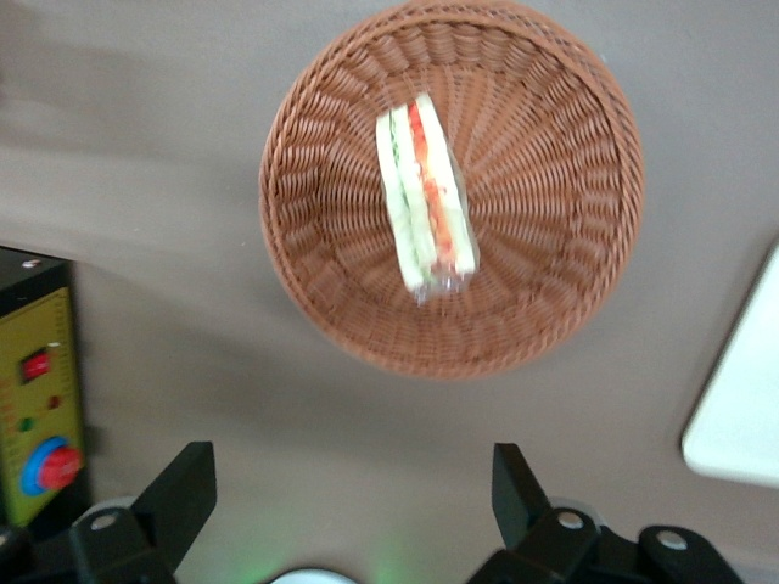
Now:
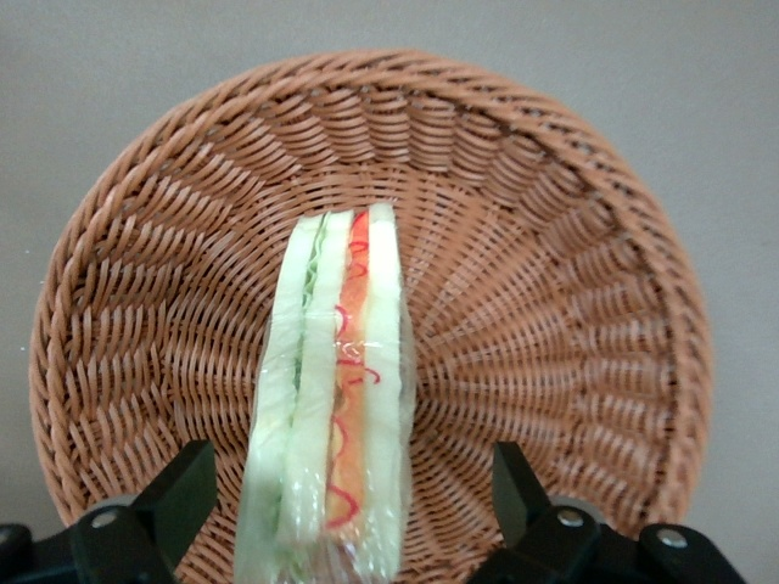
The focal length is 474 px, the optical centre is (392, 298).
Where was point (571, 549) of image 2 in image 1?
on the gripper
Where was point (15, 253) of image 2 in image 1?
[221, 190]
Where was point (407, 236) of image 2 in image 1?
[441, 110]
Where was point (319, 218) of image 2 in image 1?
[388, 115]
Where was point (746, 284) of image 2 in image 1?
[678, 70]
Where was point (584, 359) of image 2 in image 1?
[571, 154]
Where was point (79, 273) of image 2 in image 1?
[275, 186]
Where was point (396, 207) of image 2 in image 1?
[430, 94]
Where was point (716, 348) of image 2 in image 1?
[664, 122]
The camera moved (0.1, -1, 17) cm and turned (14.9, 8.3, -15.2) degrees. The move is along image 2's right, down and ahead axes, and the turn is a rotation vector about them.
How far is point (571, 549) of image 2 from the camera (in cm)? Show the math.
Match in image 1: it moves with the camera, so can't triangulate
Depth by eye ≈ 9.4 cm
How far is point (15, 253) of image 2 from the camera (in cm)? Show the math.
Match in image 1: (221, 190)
Lens distortion: small
Without the rotation = (221, 190) rotated by (-14.9, -8.3, 15.2) degrees = (167, 260)
Shift in x = 167 − 15 = 152 px
Pixels from centre = 167 − 392 = -225 px
Depth = (focal length × move right − pixels from centre × move ahead) / shift = (474 × 0.1 − (-225) × 17) / 152 = (47.4 − (-3825)) / 152 = 3872.4 / 152 = 25.5 cm
